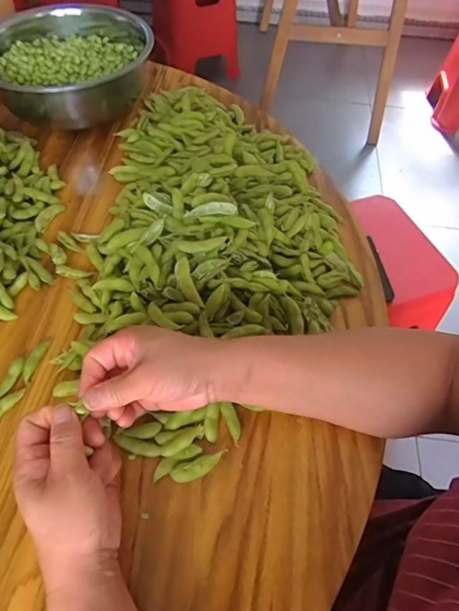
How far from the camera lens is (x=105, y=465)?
33.3cm

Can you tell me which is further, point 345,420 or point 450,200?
point 450,200

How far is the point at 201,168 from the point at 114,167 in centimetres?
16.2

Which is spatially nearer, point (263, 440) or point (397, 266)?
point (263, 440)

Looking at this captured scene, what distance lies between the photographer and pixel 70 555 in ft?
0.93

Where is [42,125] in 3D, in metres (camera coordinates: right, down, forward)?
(-0.281, -0.272, 0.643)

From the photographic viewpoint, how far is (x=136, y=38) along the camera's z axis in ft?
2.24

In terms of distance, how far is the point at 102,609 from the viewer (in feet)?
0.92

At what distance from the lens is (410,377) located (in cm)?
36.8

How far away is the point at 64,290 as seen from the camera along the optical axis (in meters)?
0.48

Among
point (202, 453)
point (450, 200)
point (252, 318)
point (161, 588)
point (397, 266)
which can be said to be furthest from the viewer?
point (450, 200)

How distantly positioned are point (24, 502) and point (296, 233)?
0.39m

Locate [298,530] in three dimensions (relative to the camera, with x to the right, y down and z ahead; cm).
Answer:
(5.8, 18.7, 36.5)

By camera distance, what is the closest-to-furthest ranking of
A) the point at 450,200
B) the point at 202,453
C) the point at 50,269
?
the point at 202,453, the point at 50,269, the point at 450,200

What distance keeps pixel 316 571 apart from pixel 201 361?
0.19 m

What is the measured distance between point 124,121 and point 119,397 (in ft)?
1.71

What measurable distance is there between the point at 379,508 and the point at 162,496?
0.947 ft

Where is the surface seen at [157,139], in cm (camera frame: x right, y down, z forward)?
(-10.1, -23.4, 60.3)

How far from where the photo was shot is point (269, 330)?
1.471 feet

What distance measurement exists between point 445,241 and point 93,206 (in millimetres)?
1627

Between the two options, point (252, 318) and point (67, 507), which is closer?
point (67, 507)

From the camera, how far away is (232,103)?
71.8cm

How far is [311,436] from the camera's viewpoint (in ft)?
1.33
